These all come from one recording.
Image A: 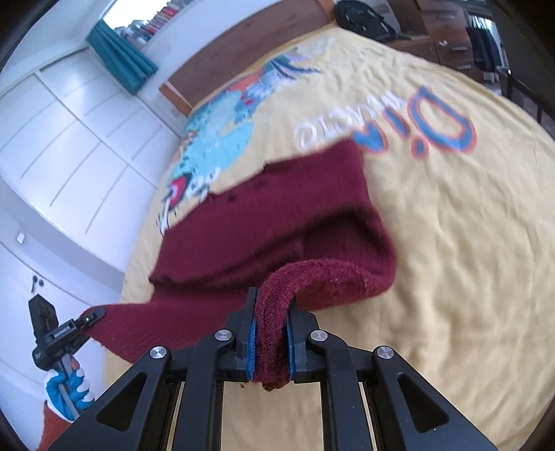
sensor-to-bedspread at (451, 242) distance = 18 centimetres
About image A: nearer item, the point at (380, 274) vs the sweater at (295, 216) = the point at (380, 274)
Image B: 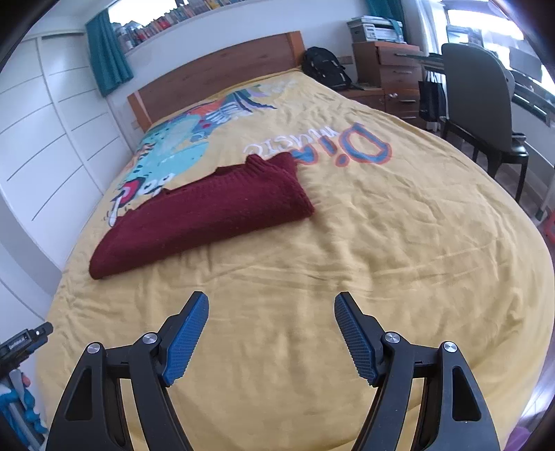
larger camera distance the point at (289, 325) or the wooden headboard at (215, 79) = the wooden headboard at (215, 79)
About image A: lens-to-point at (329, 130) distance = 41 centimetres
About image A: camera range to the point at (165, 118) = 162 centimetres
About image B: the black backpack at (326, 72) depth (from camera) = 122 centimetres
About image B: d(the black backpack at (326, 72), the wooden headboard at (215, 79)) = 87 centimetres
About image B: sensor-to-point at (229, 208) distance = 34 centimetres
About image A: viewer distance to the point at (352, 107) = 42 centimetres
